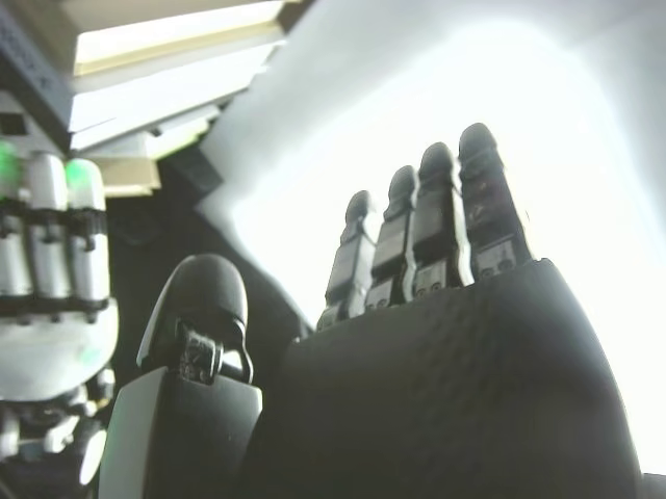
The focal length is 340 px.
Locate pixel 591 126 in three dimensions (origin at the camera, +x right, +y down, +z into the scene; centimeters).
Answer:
(25.5, -15.1, 36.9)

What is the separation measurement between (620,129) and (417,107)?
223 millimetres

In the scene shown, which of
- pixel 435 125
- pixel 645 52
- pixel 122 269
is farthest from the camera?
pixel 122 269

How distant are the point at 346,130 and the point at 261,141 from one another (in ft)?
0.519

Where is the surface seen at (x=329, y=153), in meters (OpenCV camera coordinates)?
(-0.041, -0.172, 0.524)

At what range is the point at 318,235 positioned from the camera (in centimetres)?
64.1

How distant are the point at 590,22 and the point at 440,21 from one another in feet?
0.472

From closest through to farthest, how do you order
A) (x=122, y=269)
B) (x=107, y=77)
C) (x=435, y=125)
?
(x=107, y=77)
(x=435, y=125)
(x=122, y=269)

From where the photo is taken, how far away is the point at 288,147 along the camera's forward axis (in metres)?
0.546

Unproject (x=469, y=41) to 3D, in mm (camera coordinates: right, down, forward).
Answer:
(122, -242, 367)

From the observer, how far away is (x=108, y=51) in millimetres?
185

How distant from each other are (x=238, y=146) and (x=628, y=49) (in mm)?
532

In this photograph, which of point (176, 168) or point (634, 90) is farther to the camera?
point (176, 168)

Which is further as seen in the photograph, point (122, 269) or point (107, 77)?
point (122, 269)

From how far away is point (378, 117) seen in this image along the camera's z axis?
46.1 centimetres

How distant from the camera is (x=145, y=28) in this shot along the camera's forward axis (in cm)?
18.9

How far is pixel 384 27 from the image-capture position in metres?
0.392

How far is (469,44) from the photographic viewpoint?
0.369m

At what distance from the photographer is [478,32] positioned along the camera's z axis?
1.180 feet

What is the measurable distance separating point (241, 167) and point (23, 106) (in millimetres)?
413

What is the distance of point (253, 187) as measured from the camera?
0.635 m

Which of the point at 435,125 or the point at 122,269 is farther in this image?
the point at 122,269

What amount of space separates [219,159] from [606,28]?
575 mm
